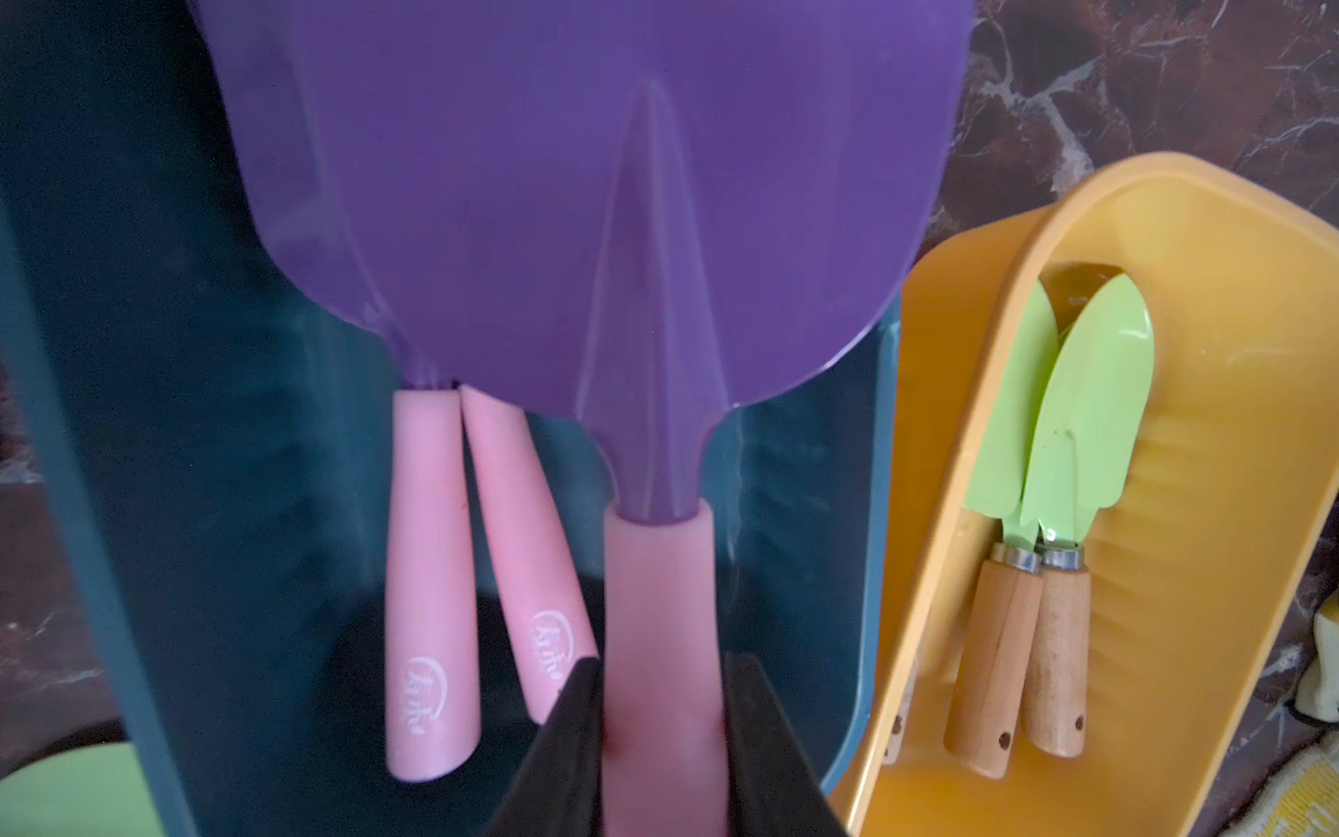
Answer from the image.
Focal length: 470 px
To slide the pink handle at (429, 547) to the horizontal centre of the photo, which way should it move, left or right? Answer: right
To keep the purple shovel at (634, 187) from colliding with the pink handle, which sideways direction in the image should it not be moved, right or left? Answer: left
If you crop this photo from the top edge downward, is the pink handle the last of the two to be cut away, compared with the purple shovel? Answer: yes
